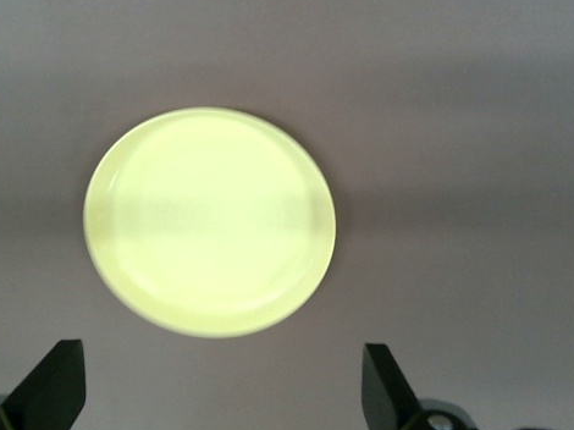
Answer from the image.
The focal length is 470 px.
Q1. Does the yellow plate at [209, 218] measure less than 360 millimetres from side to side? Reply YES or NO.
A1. YES

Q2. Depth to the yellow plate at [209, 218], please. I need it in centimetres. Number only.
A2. 36

